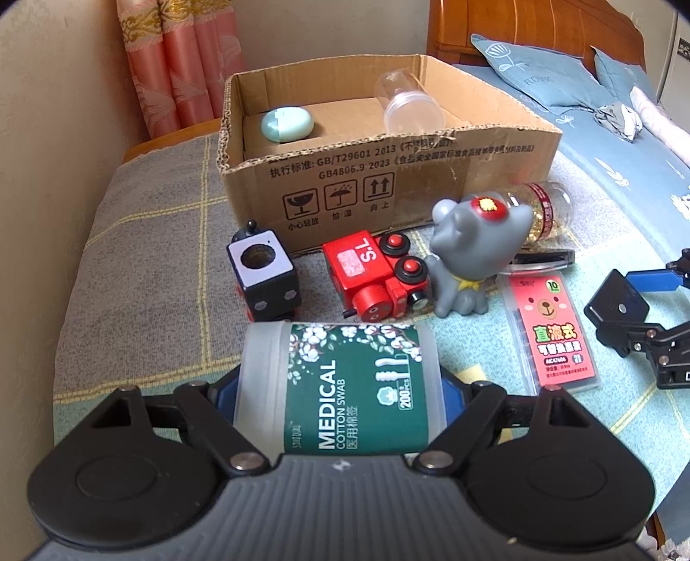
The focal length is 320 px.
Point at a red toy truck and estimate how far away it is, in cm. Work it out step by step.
Position in the image: (374, 277)
Endpoints: (365, 230), (393, 316)
Span in the image = sqrt((393 - 365)^2 + (316 - 230)^2) = 90 px
True span: about 5.3 cm
Depth = focal length * true span / span in the image = 320 * 5.3 / 90 = 18.8 cm
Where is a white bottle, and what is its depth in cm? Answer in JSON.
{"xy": [319, 388], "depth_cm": 11.6}
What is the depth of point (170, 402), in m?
0.086
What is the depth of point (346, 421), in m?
0.109
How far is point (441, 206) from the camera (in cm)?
16.2
